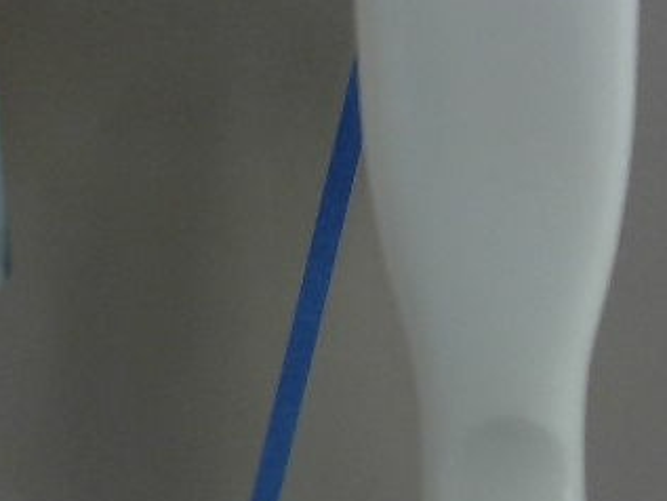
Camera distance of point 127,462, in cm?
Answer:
About 36.3 cm.
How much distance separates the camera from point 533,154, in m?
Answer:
It's about 0.119 m away.
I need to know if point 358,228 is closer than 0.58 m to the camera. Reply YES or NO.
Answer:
YES
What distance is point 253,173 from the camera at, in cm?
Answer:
About 35.7 cm.
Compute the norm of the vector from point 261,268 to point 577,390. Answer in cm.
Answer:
That's roughly 23.9 cm.
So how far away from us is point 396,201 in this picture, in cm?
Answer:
I'd estimate 12.7 cm.
